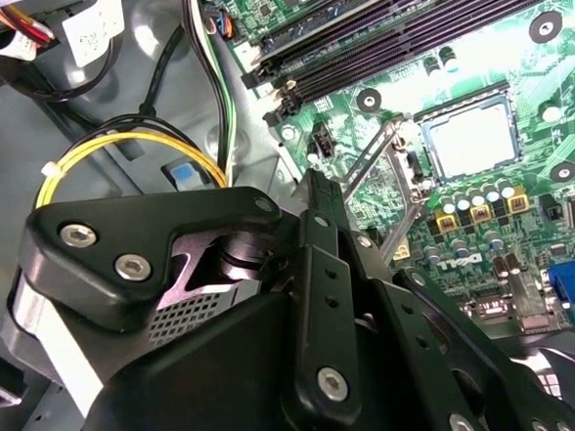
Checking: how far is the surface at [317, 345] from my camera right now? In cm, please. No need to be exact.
7 centimeters
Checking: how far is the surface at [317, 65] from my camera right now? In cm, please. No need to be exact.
17 centimeters
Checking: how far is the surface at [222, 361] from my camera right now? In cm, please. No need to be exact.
7 centimeters
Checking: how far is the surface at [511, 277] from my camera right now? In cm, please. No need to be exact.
23 centimeters
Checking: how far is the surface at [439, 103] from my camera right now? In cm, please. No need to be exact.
18 centimeters
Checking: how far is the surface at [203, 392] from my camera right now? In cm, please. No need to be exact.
6 centimeters
